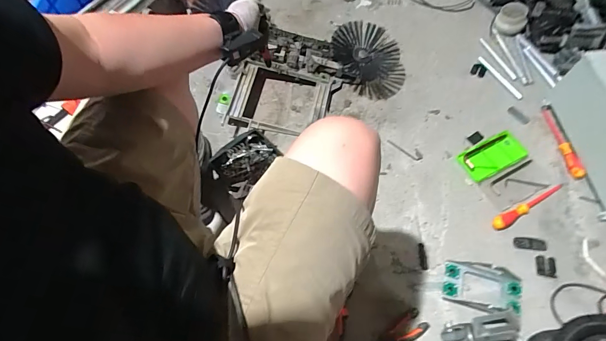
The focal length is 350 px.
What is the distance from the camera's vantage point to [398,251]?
948 mm

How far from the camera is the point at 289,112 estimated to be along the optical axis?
46.60 inches

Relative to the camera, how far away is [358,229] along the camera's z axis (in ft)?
1.436

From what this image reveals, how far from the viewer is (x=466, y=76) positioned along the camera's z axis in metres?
1.257

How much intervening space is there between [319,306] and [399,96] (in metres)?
0.961

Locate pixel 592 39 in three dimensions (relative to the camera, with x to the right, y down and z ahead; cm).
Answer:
(95.3, -43.2, 116.1)

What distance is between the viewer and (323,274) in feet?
1.337

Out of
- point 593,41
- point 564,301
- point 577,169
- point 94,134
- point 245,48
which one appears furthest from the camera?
point 593,41

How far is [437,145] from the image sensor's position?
1112 millimetres

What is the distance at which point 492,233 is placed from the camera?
96.9 centimetres

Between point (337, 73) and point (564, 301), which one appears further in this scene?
point (337, 73)

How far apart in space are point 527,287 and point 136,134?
3.170 feet

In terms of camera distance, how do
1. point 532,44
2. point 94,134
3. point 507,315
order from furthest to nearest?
point 532,44
point 507,315
point 94,134

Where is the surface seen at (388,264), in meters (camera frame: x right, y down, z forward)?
(0.226, 0.248, 0.932)

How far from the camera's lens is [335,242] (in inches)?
16.54

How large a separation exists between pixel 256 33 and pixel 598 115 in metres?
1.014

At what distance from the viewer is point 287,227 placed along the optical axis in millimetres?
411

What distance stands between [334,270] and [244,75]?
35.27 inches

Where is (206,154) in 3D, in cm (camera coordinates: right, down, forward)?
(-28.4, -4.6, 104.2)

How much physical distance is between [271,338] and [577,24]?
1423mm

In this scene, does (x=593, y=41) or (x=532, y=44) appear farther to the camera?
(x=532, y=44)

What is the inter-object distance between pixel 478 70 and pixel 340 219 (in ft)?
3.614
